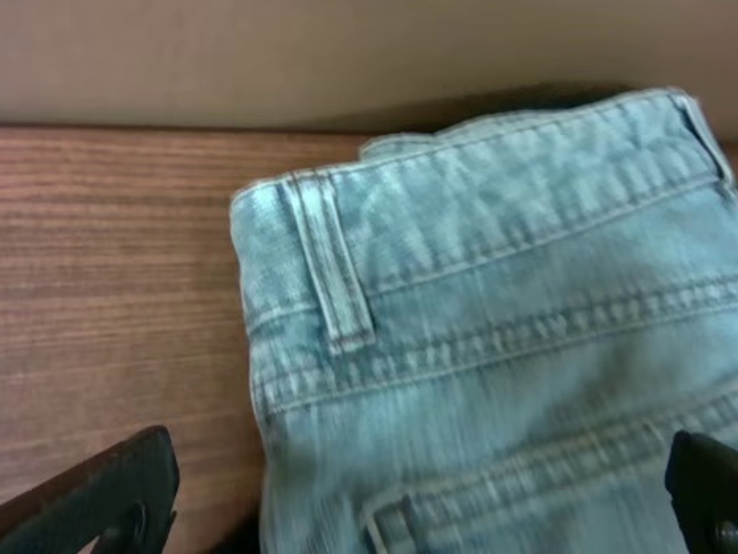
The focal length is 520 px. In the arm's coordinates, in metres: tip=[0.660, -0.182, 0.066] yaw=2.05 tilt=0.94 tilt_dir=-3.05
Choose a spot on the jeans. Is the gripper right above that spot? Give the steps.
Jeans: pixel (521, 305)
Spot straight below the gripper: (363, 463)
Gap right in the image ~ 0.038 m
Gap up in the image ~ 0.042 m
Image right, in the arm's axes = (cos(yaw), sin(yaw)) = (cos(2.05), sin(2.05)) = (-0.461, 0.887)
Image up, in the arm's axes = (-sin(yaw), cos(yaw)) = (-0.887, -0.461)
Move = gap right * image right + gap up * image up = 0.038 * (-0.461, 0.887) + 0.042 * (-0.887, -0.461) = (-0.055, 0.014) m
Target = tip + move = (0.660, -0.182) + (-0.055, 0.014) = (0.605, -0.168) m
Distance to move = sqrt((-0.055)**2 + 0.014**2) = 0.057 m
Lined up (within 0.02 m)? 0.057 >= 0.02, so no
